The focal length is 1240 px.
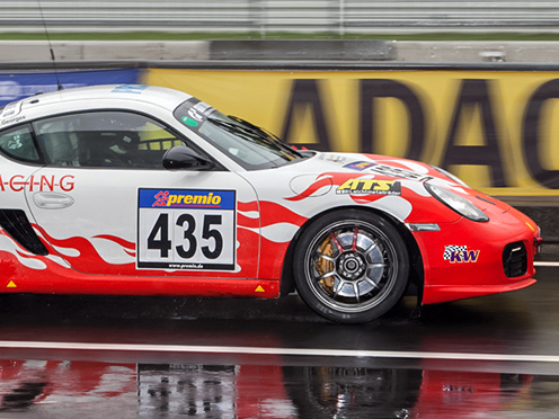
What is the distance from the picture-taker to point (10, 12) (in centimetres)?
1455

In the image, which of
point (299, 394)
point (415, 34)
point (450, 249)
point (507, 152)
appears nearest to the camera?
point (299, 394)

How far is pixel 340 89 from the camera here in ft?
32.6

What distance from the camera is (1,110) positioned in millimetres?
7397

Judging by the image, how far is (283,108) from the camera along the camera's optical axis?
10007 mm

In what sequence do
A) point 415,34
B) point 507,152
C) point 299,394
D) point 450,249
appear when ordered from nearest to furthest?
point 299,394, point 450,249, point 507,152, point 415,34

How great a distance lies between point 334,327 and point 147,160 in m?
1.41

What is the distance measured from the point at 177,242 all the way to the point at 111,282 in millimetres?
452

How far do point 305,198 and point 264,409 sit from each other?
183 cm

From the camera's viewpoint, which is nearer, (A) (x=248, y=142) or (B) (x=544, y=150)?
(A) (x=248, y=142)

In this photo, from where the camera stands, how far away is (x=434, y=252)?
272 inches

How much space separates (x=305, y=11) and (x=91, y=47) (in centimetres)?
261

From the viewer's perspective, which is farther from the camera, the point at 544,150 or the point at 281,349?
the point at 544,150

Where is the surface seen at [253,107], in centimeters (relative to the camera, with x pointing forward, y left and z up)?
(1006, 21, 82)

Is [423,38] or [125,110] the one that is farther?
[423,38]

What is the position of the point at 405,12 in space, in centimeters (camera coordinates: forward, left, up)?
(1443, -144, 226)

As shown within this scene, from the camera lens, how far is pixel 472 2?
47.0ft

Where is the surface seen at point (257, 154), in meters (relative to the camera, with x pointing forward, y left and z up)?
(7.27, 0.13, 0.32)

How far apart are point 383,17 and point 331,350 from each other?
8579mm

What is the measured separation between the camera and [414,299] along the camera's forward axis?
25.5 feet

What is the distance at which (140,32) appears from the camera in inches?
583

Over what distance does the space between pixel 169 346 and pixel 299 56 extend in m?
8.24

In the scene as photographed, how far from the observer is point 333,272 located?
6.99m
